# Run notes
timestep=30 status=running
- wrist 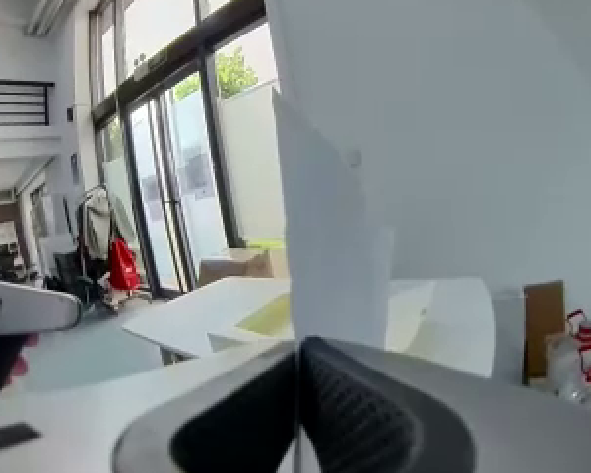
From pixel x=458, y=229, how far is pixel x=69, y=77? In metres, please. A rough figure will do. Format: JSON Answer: {"answer_m": 5.6}
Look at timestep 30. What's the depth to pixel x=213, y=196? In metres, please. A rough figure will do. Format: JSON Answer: {"answer_m": 2.7}
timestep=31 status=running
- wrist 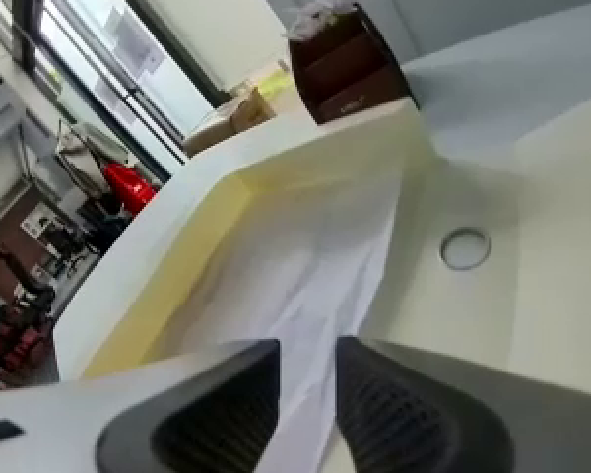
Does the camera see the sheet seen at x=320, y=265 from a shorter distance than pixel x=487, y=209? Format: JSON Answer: {"answer": false}
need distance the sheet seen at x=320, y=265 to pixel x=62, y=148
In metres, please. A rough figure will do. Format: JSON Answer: {"answer_m": 3.4}
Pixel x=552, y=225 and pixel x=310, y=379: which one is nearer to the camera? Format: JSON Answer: {"answer": "pixel x=552, y=225"}
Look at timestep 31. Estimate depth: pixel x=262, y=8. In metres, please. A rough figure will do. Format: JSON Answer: {"answer_m": 1.1}
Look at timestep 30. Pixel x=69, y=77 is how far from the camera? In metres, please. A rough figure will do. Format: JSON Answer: {"answer_m": 3.7}
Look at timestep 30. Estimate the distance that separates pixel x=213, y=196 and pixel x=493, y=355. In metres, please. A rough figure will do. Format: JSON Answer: {"answer_m": 2.5}
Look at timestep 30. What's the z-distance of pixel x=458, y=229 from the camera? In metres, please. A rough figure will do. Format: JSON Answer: {"answer_m": 1.3}
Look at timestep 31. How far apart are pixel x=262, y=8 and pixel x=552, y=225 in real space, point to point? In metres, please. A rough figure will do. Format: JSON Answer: {"answer_m": 1.5}
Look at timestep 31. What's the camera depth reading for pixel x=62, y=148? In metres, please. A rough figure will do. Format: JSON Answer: {"answer_m": 2.4}
